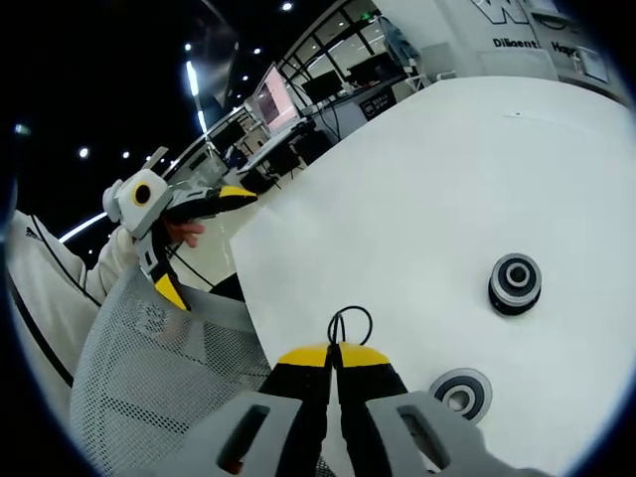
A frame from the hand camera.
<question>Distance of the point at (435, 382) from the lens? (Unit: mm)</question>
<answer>Close to 92 millimetres.</answer>
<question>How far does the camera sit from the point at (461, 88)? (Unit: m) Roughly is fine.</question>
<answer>It's about 0.48 metres away.</answer>
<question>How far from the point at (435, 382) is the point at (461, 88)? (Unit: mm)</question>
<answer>That's roughly 847 millimetres.</answer>
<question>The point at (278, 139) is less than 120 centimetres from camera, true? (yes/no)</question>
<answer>Yes.</answer>
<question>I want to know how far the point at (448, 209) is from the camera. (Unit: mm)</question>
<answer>I'd estimate 200 millimetres.</answer>
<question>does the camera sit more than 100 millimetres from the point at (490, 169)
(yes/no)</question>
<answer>Yes.</answer>
